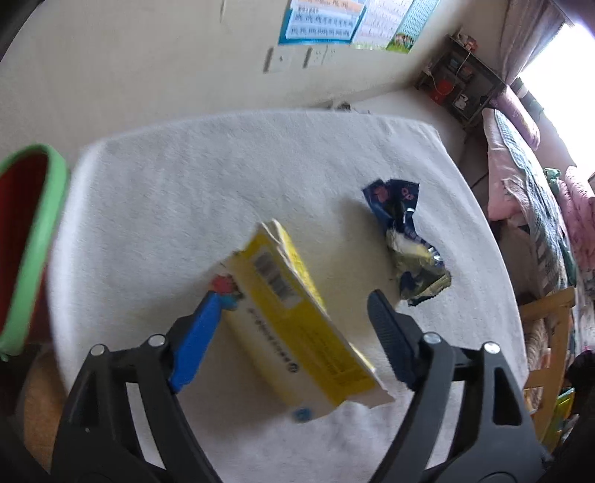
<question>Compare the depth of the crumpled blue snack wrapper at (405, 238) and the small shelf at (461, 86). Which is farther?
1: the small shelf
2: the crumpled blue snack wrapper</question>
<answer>1</answer>
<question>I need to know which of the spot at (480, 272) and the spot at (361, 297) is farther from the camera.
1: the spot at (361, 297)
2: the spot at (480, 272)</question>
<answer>2</answer>
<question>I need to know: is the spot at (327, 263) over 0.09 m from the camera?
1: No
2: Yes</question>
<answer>2</answer>
